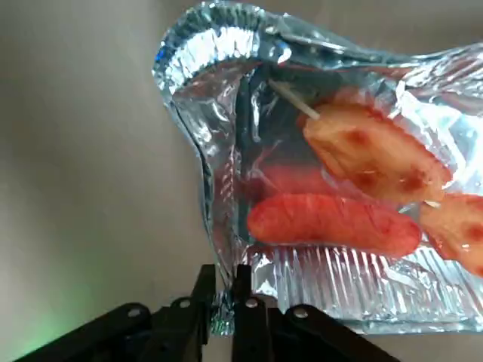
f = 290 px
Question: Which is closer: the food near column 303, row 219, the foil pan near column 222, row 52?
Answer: foil pan

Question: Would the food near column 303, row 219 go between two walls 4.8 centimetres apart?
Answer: Yes

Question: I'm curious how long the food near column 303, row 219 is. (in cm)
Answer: 9

